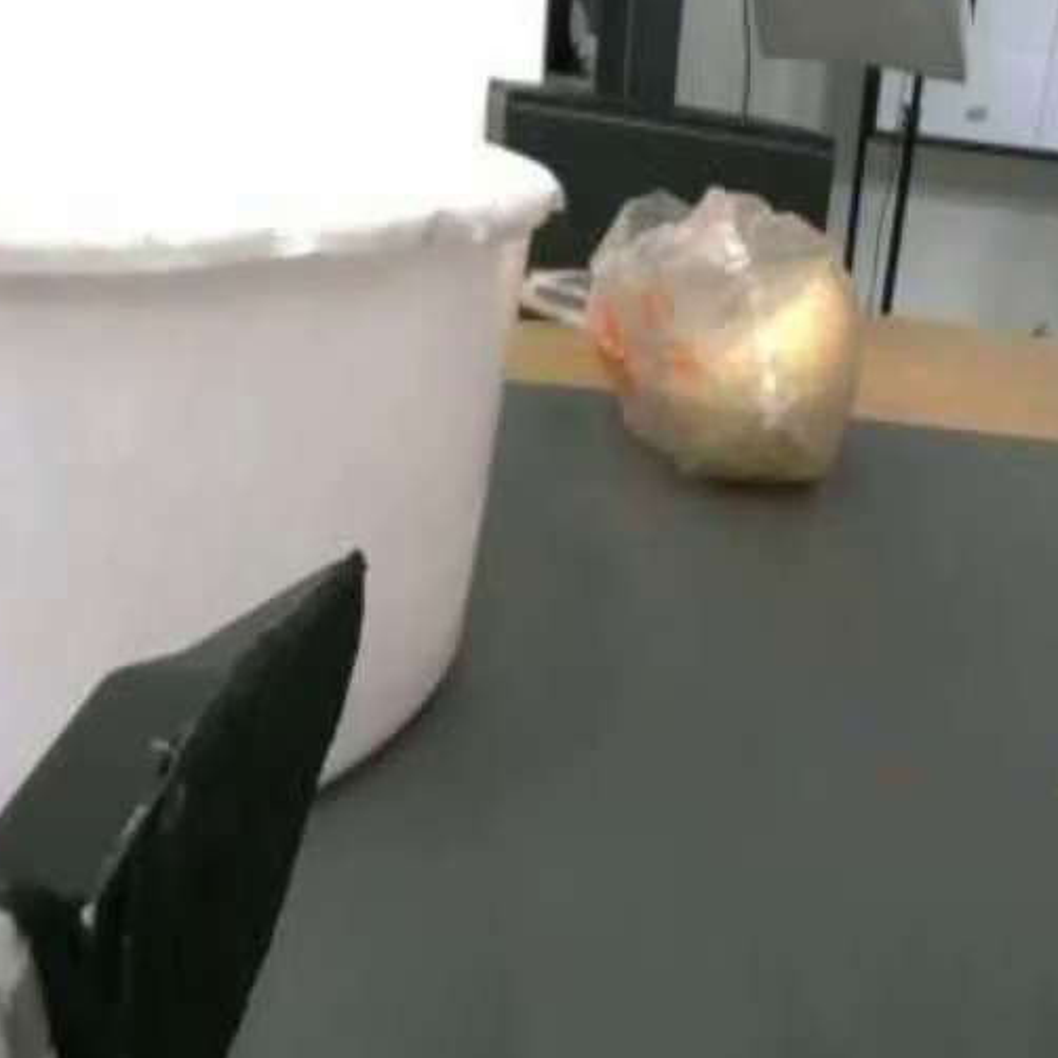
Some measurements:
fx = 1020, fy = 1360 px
Question: Edge to edge, how wide is the bag at [719, 302]?
Answer: 10.2 centimeters

Question: What's the depth to the bag at [719, 302]?
Answer: 36.2 centimeters

